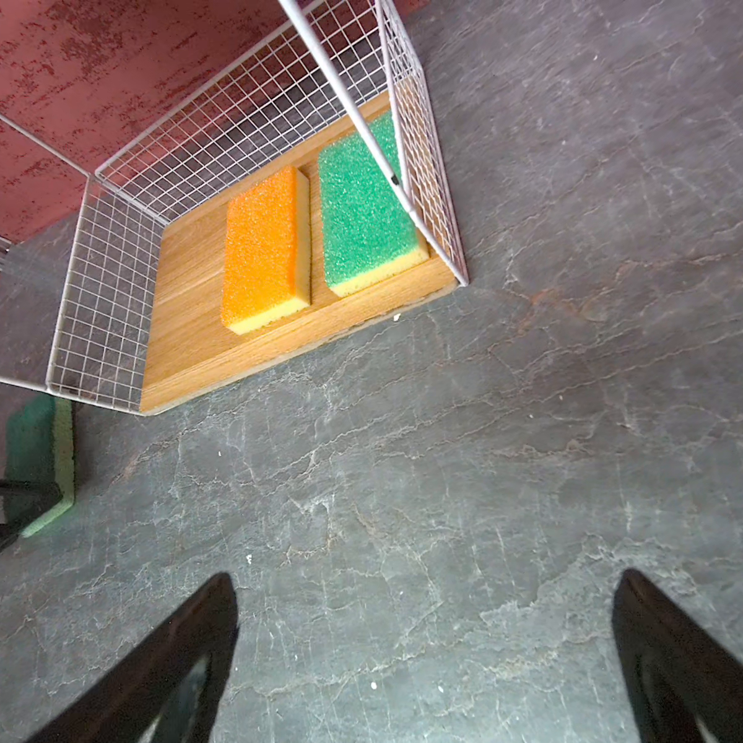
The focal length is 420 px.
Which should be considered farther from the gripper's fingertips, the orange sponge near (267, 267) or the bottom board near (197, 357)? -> The bottom board
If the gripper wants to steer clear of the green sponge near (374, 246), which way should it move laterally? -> Right
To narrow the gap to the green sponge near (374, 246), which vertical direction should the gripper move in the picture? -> Up
